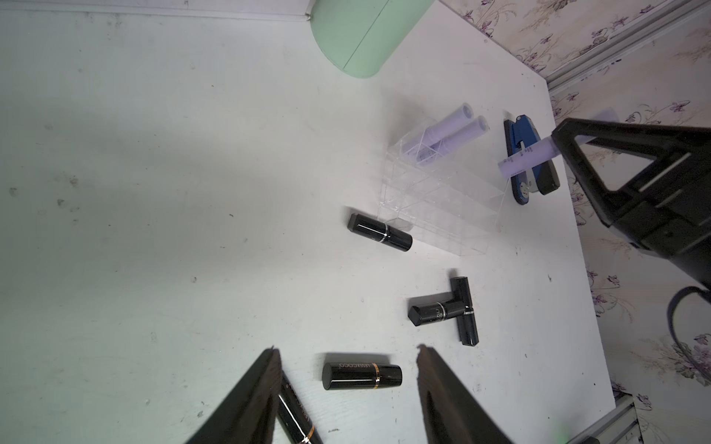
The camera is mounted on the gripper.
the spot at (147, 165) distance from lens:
19.2 cm.
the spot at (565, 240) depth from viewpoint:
52.1 cm.
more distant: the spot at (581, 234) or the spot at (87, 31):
The spot at (581, 234).
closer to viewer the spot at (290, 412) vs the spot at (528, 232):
The spot at (290, 412).
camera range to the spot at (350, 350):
24.4 cm.
